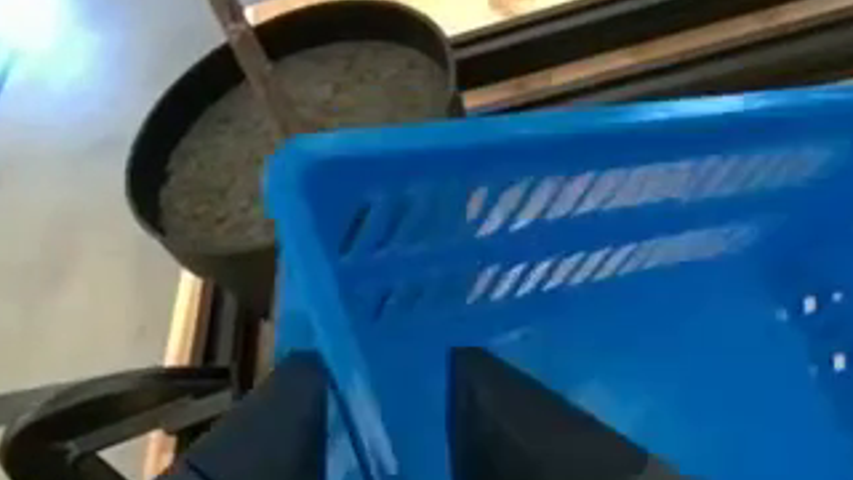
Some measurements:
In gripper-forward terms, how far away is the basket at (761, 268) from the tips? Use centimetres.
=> 10.8 centimetres
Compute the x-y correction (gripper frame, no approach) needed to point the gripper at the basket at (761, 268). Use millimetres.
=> right: 107 millimetres, then down: 27 millimetres
